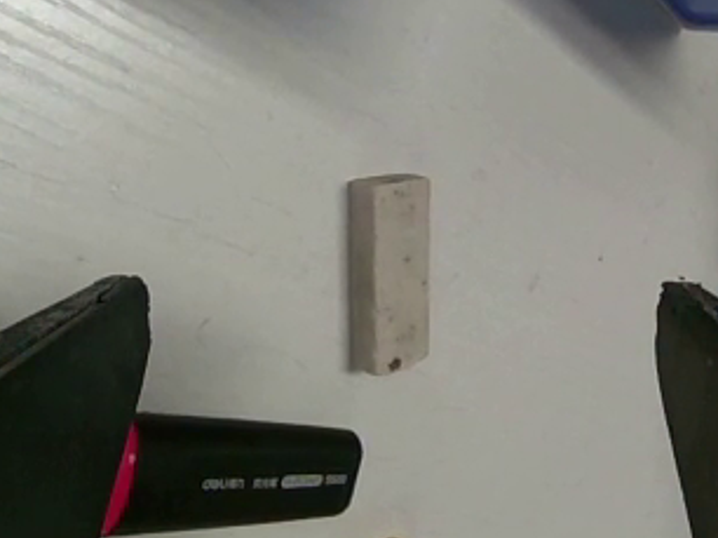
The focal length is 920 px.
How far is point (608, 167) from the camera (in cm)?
33.9
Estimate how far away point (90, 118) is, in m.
0.199
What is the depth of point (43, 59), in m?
0.190
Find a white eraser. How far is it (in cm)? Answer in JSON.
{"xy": [388, 205], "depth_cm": 24.9}
